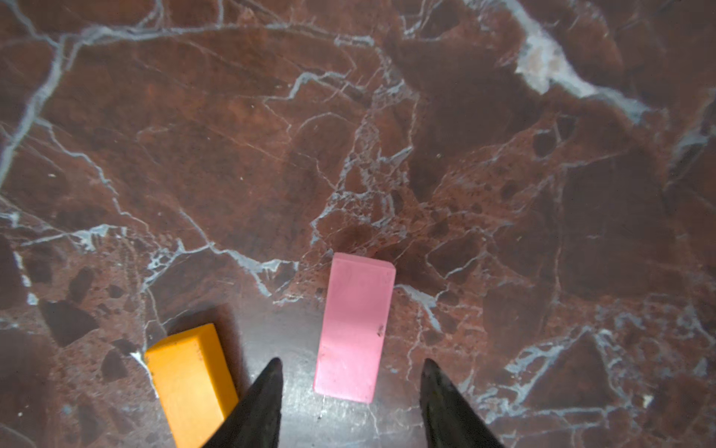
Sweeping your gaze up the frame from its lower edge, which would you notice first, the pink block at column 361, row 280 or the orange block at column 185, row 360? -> the orange block
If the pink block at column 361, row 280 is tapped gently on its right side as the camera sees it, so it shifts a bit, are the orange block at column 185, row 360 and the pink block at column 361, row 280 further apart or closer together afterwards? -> closer together
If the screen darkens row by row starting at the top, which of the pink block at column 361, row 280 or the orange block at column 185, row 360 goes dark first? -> the pink block
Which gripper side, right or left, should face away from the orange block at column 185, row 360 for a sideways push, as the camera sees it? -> right
